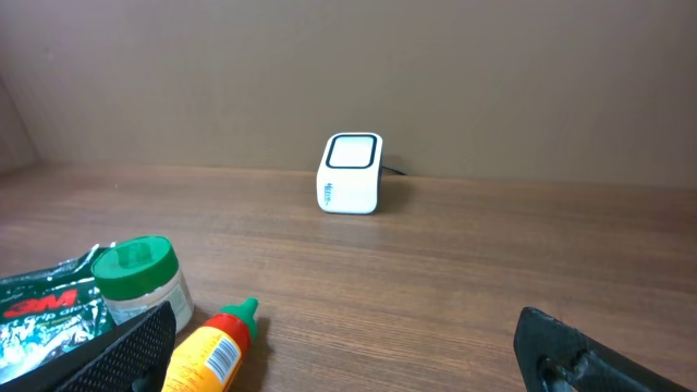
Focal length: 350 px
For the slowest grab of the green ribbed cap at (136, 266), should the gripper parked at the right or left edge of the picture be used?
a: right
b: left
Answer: a
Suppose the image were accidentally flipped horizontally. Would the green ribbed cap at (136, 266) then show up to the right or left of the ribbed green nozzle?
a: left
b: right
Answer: b
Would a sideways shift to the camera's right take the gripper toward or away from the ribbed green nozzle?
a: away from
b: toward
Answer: a
